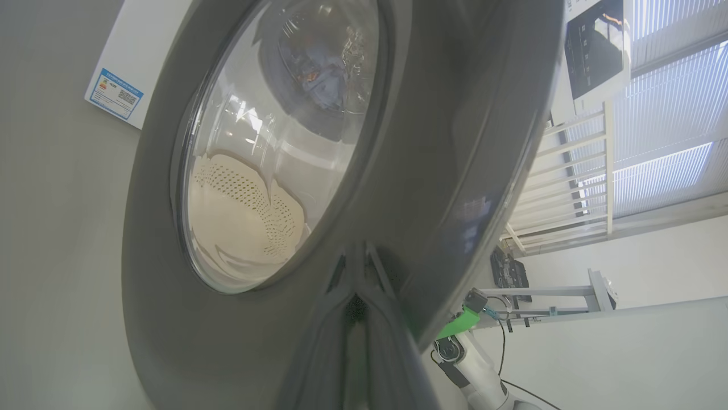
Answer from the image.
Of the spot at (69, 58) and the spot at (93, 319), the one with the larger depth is the spot at (69, 58).
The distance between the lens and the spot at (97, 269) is 44cm.
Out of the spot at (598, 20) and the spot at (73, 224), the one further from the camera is the spot at (73, 224).
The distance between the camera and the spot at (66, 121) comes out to 47cm.
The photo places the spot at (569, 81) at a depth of 44cm.
